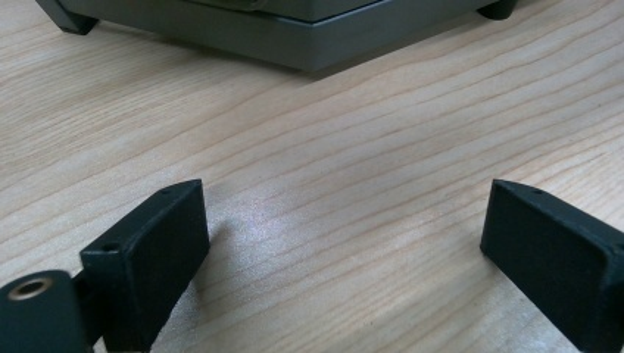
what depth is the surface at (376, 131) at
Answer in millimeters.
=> 125 mm
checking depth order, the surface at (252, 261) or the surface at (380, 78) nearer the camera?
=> The surface at (252, 261)
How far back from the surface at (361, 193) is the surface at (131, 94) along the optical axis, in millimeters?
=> 21 mm
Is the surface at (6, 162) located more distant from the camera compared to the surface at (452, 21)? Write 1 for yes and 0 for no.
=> 0
